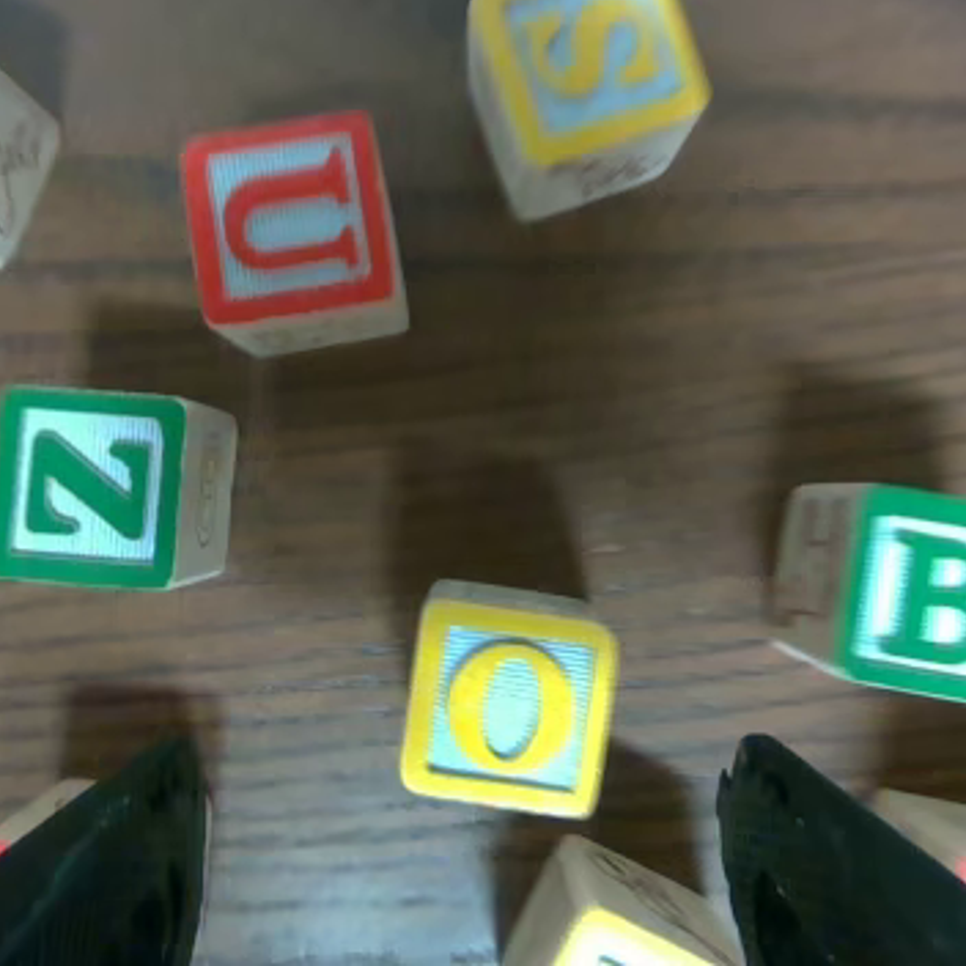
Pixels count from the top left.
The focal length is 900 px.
How far is the yellow cube at (x=514, y=654) in front of your fingers, counting only the direction they point?
(A) 0.8in
(B) 2.8in
(C) 1.5in
Answer: (C) 1.5in
What's the fingertip-to-target distance if the target is the green-lettered block at (x=111, y=459)?
(A) 21.6in
(B) 11.1in
(C) 5.7in
(D) 2.9in
Answer: (D) 2.9in
Looking at the image, how far left or right of the fingertips is the yellow cube at (x=514, y=654)?
Answer: Right by 0.4in.
